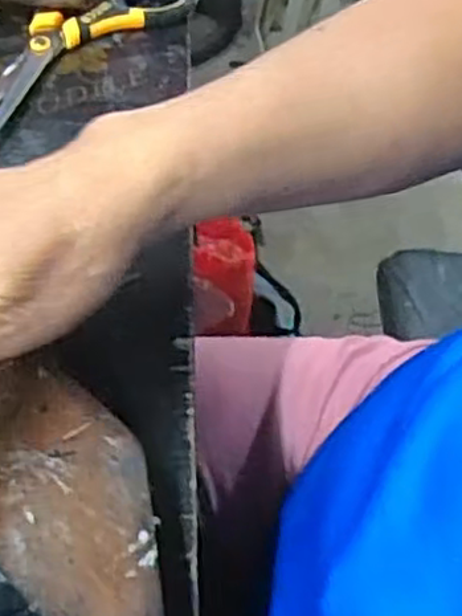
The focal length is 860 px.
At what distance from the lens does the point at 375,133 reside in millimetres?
332

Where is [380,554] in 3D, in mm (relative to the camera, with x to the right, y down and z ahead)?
(44, 73, 282)

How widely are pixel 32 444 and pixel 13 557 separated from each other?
39 millimetres

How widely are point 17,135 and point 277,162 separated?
0.544 ft

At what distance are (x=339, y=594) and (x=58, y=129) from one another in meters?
0.258

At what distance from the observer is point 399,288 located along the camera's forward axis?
2.270 ft

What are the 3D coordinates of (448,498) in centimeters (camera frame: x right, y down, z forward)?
(6.4, 5.6, 28.0)

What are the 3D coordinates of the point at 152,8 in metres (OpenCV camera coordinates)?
(-0.046, -0.178, 0.491)

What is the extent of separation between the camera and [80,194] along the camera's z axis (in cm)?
28.7

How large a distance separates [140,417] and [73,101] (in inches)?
7.68

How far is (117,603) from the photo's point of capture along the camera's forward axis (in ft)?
0.905

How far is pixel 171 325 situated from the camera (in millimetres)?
366

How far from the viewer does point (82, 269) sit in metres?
0.285

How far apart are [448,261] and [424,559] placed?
0.464m

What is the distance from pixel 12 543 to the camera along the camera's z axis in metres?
0.282

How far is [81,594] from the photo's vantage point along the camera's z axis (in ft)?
0.903

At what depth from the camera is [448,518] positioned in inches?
10.91
